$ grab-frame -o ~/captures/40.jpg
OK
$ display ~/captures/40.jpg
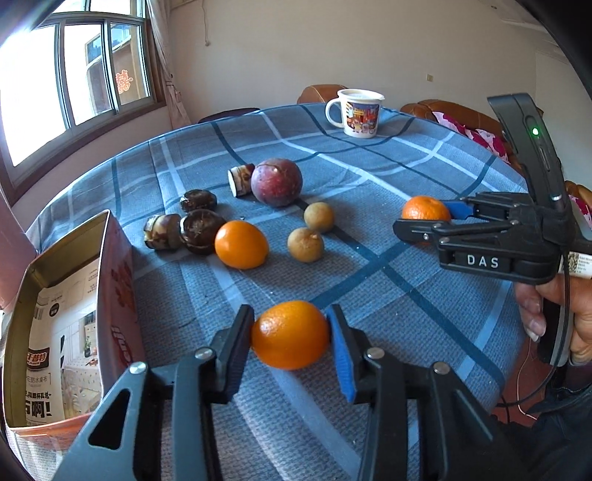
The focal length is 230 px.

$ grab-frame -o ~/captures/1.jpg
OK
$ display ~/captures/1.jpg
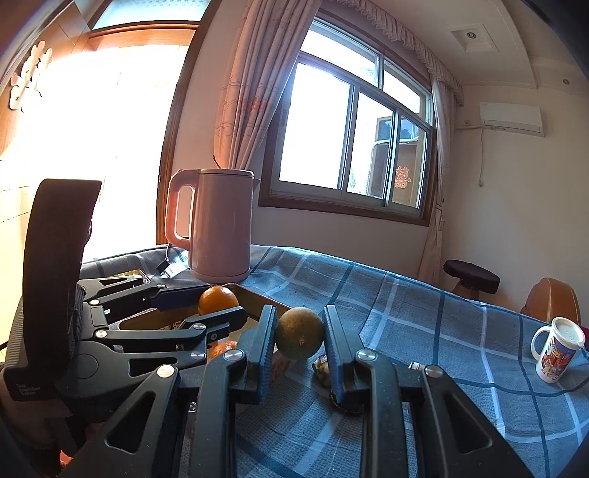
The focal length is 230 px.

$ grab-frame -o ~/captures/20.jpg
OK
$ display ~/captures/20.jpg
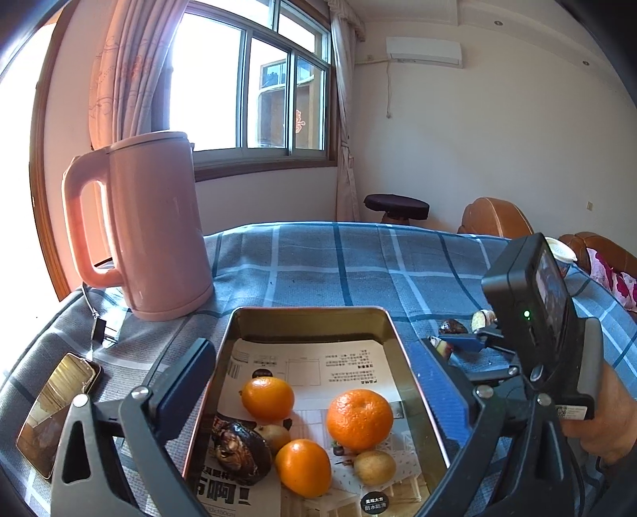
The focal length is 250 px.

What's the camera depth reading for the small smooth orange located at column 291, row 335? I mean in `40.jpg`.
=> Seen from the camera, the small smooth orange located at column 291, row 335 lies at a depth of 9.7 centimeters.
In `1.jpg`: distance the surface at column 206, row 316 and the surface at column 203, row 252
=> Taking depth into account, the surface at column 206, row 316 and the surface at column 203, row 252 are 32.2 centimeters apart.
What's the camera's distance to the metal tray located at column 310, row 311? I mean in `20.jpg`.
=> From the lens, the metal tray located at column 310, row 311 is about 23.0 centimeters away.
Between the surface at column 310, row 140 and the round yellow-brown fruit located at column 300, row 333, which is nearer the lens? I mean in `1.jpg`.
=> Comparing the round yellow-brown fruit located at column 300, row 333 with the surface at column 310, row 140, the nearer to the camera is the round yellow-brown fruit located at column 300, row 333.
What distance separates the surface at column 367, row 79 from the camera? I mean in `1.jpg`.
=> The camera is separated from the surface at column 367, row 79 by 137.8 centimeters.
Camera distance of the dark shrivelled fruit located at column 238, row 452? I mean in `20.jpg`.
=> The z-distance from the camera to the dark shrivelled fruit located at column 238, row 452 is 10.7 centimeters.
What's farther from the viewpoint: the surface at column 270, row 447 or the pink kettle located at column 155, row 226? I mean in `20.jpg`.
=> Looking at the surface at column 270, row 447 and the pink kettle located at column 155, row 226, the one further back is the pink kettle located at column 155, row 226.
